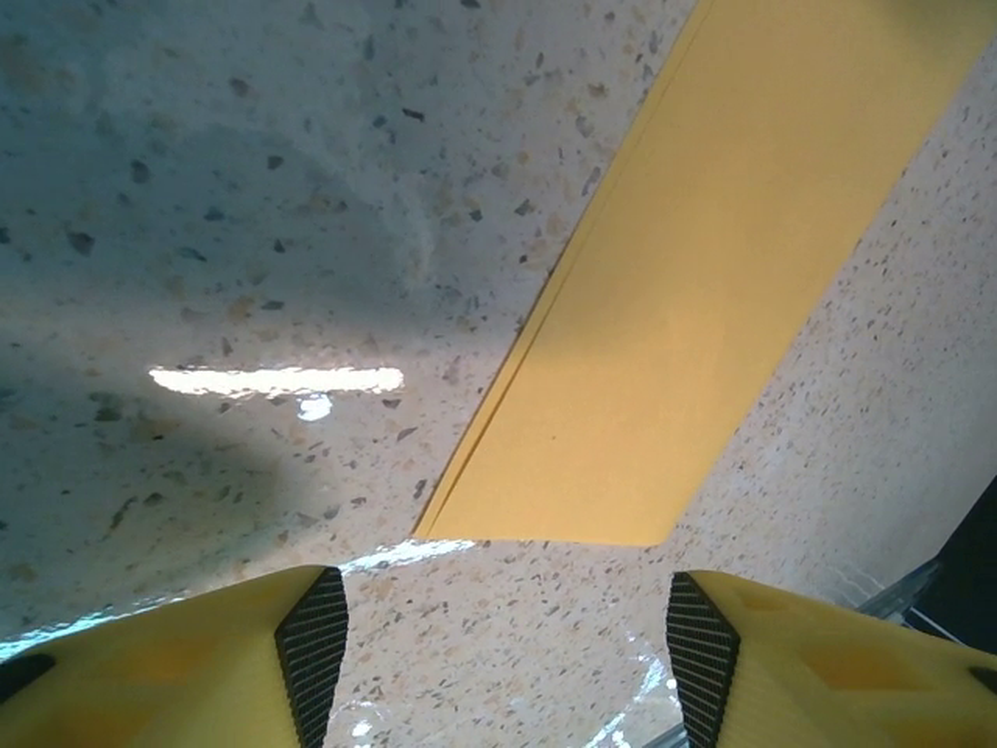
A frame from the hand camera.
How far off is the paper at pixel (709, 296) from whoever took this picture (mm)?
137
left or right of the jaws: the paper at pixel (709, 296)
right
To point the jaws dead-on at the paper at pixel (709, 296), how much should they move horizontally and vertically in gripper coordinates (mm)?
right 45, up 26
